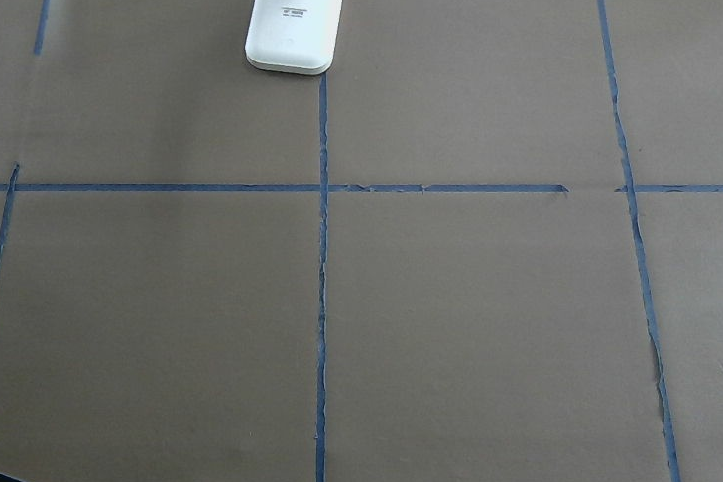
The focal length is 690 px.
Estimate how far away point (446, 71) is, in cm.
96.6
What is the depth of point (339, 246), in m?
0.867
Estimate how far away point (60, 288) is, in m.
0.850
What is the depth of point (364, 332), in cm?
83.0
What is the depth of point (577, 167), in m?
0.910
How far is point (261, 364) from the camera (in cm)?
81.8
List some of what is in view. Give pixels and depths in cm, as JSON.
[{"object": "white desk lamp", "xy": [293, 28], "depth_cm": 96.3}]
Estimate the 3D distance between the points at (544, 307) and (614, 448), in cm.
17.8
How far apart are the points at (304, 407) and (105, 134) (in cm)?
45.6
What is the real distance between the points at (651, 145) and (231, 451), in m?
0.671
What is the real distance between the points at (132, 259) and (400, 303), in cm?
33.6
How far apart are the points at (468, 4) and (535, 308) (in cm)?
46.6
